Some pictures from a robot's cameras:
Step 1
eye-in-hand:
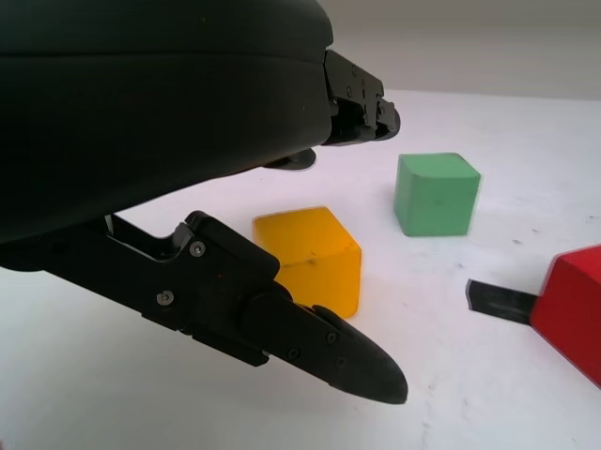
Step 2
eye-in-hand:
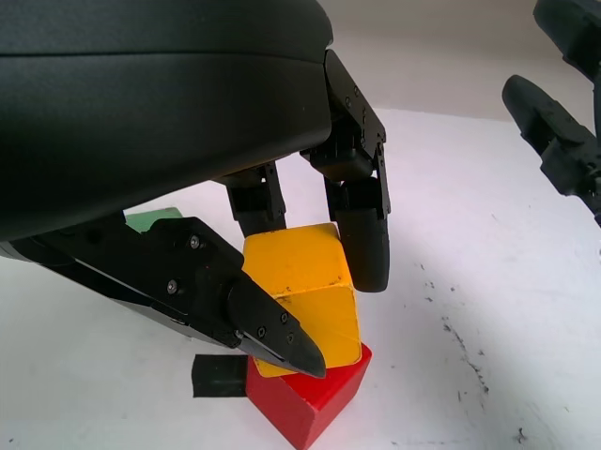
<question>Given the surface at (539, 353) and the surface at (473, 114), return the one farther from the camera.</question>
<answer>the surface at (473, 114)</answer>
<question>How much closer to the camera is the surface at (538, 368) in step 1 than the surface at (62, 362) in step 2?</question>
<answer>0.031 meters</answer>
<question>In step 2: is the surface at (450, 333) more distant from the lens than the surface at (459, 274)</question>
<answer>no</answer>
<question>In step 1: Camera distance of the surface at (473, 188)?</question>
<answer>around 0.253 meters</answer>
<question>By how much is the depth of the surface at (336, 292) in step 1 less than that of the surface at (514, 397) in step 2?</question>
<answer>0.058 meters</answer>
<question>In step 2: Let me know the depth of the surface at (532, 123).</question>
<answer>around 0.219 meters</answer>
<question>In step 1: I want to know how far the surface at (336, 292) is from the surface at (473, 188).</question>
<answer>around 0.137 meters</answer>
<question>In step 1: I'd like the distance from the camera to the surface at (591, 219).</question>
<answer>around 0.289 meters</answer>
